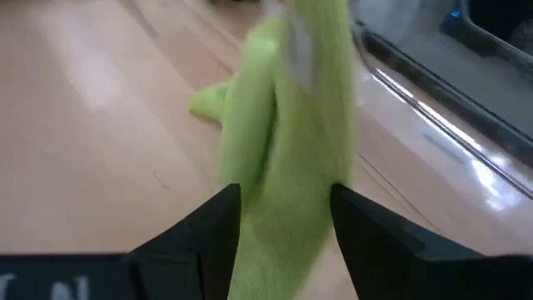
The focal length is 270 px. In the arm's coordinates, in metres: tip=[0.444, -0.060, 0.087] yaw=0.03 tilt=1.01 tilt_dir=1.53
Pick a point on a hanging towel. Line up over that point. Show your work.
Hanging towel: pixel (286, 117)
Going straight down, the gripper lands at: (288, 209)
Error right in the picture ≈ -0.005 m
Error up in the picture ≈ 0.026 m
Picture right, in the arm's axes = (cos(yaw), sin(yaw)) = (cos(0.03), sin(0.03)) = (1.000, 0.030)
Picture up, in the arm's axes = (-sin(yaw), cos(yaw)) = (-0.030, 1.000)
Move = error right × picture right + error up × picture up = -0.005 × (1.000, 0.030) + 0.026 × (-0.030, 1.000) = (-0.006, 0.026) m
New position = tip + move = (0.444, -0.060) + (-0.006, 0.026) = (0.438, -0.034) m
Length of the move = √((-0.006)² + 0.026²) = 0.027 m
Already lined up (within 0.02 m)? 0.027 ≥ 0.02, so no
